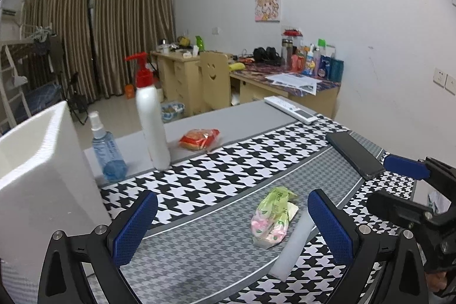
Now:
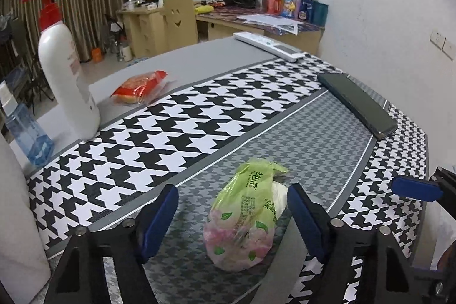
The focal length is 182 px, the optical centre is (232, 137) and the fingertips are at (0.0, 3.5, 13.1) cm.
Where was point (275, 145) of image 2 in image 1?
[290, 184]
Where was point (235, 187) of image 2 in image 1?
[269, 198]
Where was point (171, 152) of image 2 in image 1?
[227, 184]
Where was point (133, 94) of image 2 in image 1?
[196, 144]
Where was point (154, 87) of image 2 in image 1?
[212, 141]
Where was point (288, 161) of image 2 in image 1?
[298, 193]
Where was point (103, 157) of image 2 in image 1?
[178, 183]
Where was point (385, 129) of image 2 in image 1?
[372, 172]
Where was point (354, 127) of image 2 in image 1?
[348, 172]
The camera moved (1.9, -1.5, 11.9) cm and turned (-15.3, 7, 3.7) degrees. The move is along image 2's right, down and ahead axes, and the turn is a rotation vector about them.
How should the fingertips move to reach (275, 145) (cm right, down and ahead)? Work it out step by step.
Match in image 1: (290, 184)
Lens distortion: too large to triangulate
Estimated depth ≈ 18.2 cm
Right of the camera = (x − centre x) × depth ÷ focal length = (275 − 232) × 18.2 ÷ 182 = 4.3 cm
Down from the camera = (y − centre y) × depth ÷ focal length = (145 − 137) × 18.2 ÷ 182 = 0.8 cm
From the fingertips = (right, down, depth) − fingertips = (4.3, 0.8, 18.2) − (0.0, 3.5, 13.1) = (4.3, -2.7, 5.1) cm
Would closing now pinch that exact spot? no
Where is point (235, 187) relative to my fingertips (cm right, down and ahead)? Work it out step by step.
Match in image 1: (269, 198)
Lens distortion: too large to triangulate
Estimated depth ≈ 10.4 cm
Right of the camera = (x − centre x) × depth ÷ focal length = (235 − 232) × 10.4 ÷ 182 = 0.2 cm
Down from the camera = (y − centre y) × depth ÷ focal length = (187 − 137) × 10.4 ÷ 182 = 2.9 cm
From the fingertips = (right, down, depth) − fingertips = (0.2, 2.9, 10.4) − (0.0, 3.5, 13.1) = (0.2, -0.6, -2.7) cm
Would closing now pinch that exact spot? maybe
